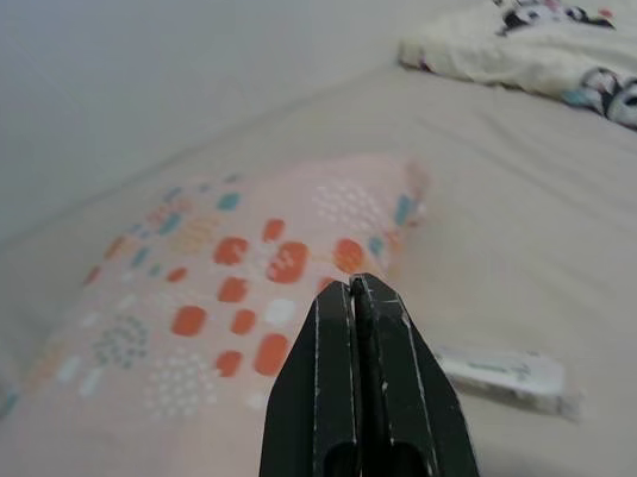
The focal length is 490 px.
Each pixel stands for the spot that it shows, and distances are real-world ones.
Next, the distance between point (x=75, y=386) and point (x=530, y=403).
Approx. 38.8 centimeters.
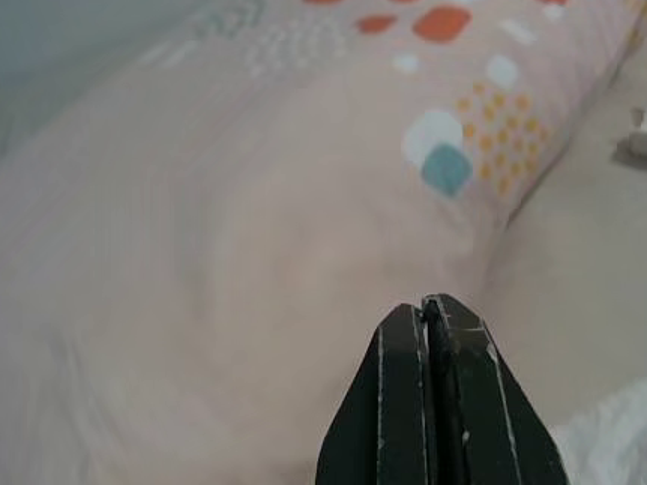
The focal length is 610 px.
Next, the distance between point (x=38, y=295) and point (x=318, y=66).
Approx. 15.6 centimeters.
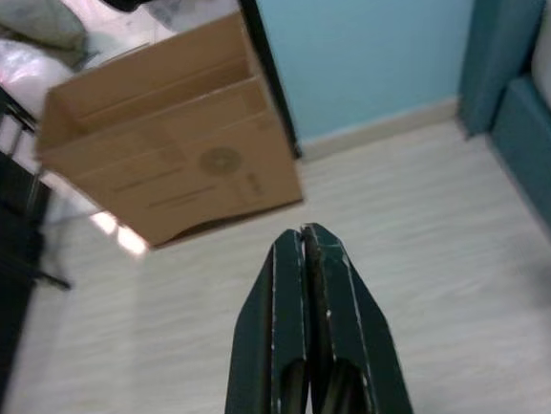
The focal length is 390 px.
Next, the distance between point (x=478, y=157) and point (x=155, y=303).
Approx. 86.1 centimeters.
